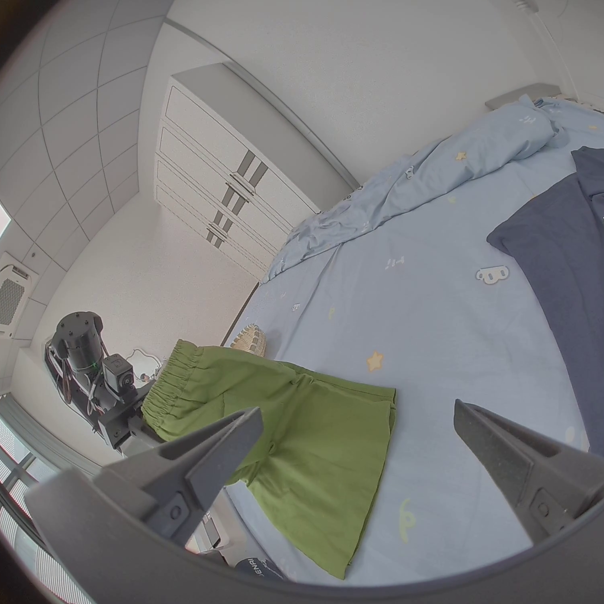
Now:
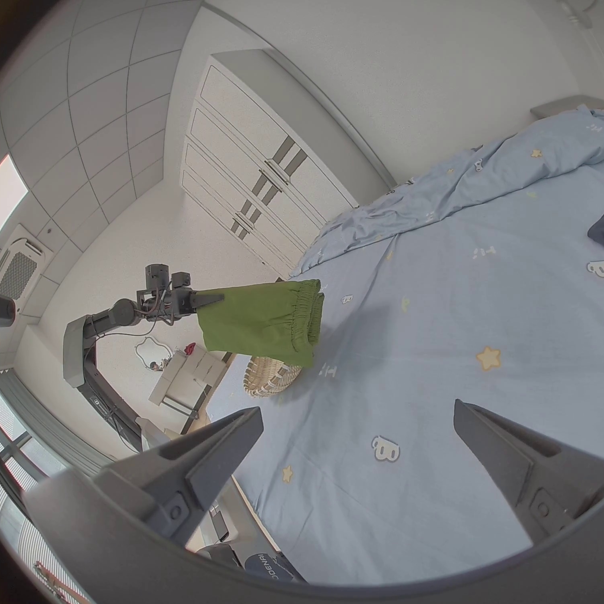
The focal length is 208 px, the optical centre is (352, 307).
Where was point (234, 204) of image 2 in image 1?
[207, 215]
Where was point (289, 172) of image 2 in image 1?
[254, 183]
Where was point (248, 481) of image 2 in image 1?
hidden
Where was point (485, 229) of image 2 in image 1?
[402, 238]
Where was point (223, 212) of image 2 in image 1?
[198, 223]
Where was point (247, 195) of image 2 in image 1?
[217, 206]
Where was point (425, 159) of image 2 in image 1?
[385, 159]
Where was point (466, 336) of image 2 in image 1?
[363, 341]
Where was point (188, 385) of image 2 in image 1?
hidden
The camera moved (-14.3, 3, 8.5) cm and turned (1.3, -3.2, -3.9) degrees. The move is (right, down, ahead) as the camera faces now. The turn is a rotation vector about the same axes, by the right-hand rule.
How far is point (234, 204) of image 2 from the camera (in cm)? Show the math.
Match in image 1: (207, 215)
Lens distortion: too large to triangulate
Depth ≈ 174.1 cm
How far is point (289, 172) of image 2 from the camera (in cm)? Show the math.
Match in image 1: (254, 183)
Lens distortion: too large to triangulate
Depth ≈ 126.8 cm
